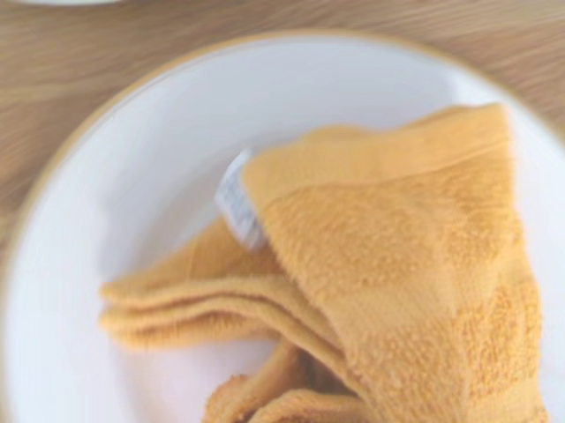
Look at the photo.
Q: depth from camera for pixel x=134, y=165
In centimetres, please.
A: 23.3 cm
Q: Estimate the distance between the camera and the smooth white plate at x=116, y=175. In centimetres, please.
A: 23.2 cm
Q: I want to know how far the smooth white plate at x=116, y=175 is from pixel x=88, y=297. In centimetres, please.
A: 5.3 cm
Q: need distance pixel x=113, y=365 to pixel x=288, y=68
In centimetres, please.
A: 14.9 cm
Q: how about pixel x=288, y=68, is it farther than 20 cm from the camera
A: yep
